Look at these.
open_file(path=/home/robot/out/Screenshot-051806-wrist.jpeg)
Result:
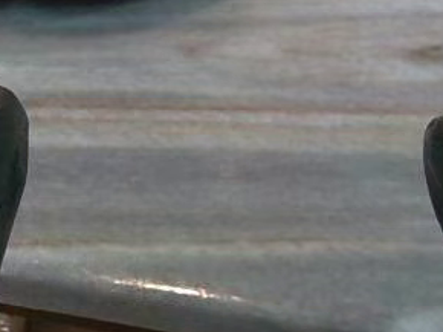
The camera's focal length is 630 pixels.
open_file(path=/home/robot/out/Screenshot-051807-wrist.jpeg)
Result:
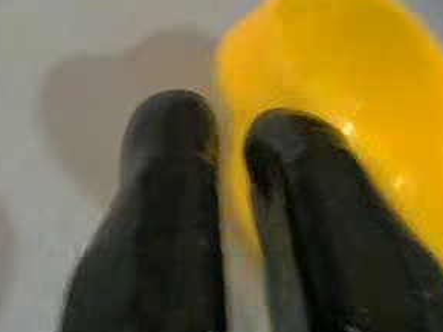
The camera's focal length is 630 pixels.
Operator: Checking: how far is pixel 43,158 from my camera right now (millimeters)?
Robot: Approximately 144 millimetres.
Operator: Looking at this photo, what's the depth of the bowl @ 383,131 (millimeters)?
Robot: I'd estimate 234 millimetres.
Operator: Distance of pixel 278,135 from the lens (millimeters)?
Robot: Close to 89 millimetres.
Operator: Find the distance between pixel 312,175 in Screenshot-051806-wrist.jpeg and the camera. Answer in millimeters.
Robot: 192 millimetres from the camera.
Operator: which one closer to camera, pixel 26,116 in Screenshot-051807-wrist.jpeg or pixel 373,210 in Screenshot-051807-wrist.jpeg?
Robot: Going with pixel 373,210 in Screenshot-051807-wrist.jpeg.
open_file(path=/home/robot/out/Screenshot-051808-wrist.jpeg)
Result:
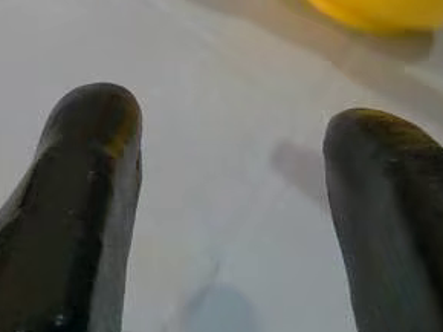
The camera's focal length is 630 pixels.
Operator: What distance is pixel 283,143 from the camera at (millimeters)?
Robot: 198 millimetres, roughly.
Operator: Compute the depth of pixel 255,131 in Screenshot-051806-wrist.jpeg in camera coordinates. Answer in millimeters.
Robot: Depth: 207 millimetres.
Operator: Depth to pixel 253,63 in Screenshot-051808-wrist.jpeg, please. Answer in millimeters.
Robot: It's roughly 222 millimetres from the lens.
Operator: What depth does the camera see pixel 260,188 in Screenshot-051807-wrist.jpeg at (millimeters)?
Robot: I'd estimate 95 millimetres.
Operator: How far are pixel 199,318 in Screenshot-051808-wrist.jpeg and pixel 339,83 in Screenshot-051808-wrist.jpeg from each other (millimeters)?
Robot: Just about 118 millimetres.
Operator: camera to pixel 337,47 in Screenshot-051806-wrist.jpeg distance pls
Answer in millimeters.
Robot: I'd estimate 243 millimetres.
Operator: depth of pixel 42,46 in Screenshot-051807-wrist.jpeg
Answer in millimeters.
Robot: Maybe 157 millimetres.
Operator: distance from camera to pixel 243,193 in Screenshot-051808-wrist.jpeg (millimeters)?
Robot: It's 177 millimetres away.
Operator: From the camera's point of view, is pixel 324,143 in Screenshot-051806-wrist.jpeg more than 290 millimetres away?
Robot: no
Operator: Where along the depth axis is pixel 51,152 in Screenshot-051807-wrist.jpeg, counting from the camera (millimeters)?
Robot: Approximately 146 millimetres.
